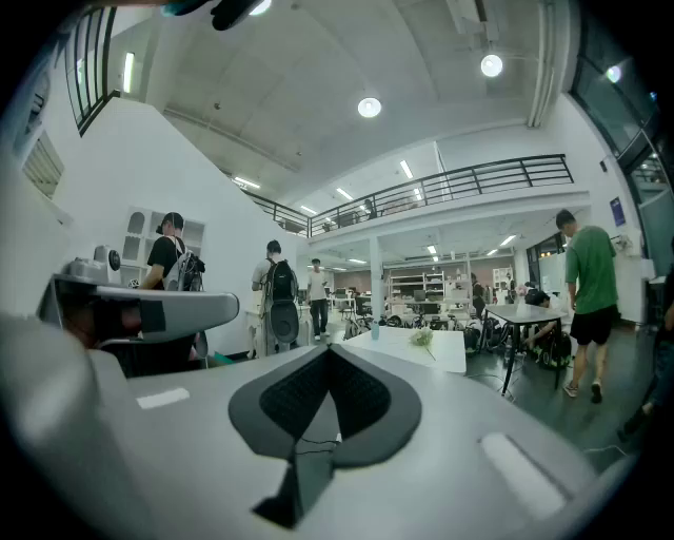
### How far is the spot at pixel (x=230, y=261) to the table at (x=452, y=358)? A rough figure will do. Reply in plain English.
About 2.5 m.

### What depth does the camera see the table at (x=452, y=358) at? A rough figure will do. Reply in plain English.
Around 0.6 m.

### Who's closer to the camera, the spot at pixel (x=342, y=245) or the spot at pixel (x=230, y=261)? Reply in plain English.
Looks like the spot at pixel (x=230, y=261).

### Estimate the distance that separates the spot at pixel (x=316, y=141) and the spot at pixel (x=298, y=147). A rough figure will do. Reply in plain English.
Approximately 0.7 m.

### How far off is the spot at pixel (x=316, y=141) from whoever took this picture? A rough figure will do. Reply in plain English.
The spot at pixel (x=316, y=141) sits about 4.4 m away.

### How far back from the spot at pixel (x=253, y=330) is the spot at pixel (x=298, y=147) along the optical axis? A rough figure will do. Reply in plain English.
2.5 m more distance.

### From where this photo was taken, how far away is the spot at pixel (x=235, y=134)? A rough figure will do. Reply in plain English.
Looks like 3.8 m.

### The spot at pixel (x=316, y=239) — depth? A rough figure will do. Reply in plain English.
The camera is 5.0 m from the spot at pixel (x=316, y=239).

